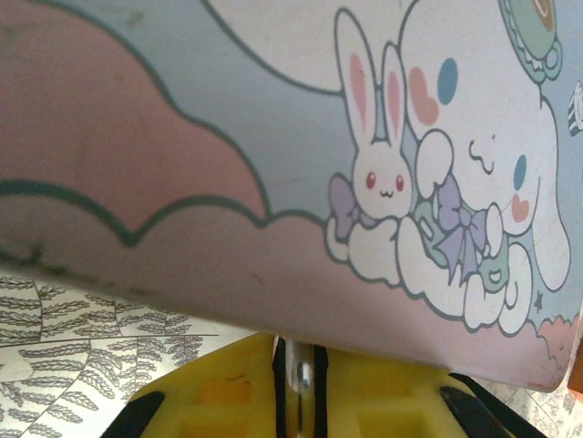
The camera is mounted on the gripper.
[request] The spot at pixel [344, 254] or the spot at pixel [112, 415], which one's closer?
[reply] The spot at pixel [344, 254]
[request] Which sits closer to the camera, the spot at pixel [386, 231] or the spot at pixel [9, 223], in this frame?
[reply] The spot at pixel [9, 223]
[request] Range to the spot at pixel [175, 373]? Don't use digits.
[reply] Seven centimetres
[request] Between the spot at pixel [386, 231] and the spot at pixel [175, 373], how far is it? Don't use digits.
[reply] Five centimetres
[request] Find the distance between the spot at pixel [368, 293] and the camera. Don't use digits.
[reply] Six centimetres
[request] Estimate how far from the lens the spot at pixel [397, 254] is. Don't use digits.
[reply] Seven centimetres
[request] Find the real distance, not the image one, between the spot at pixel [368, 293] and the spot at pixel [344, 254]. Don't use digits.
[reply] One centimetre
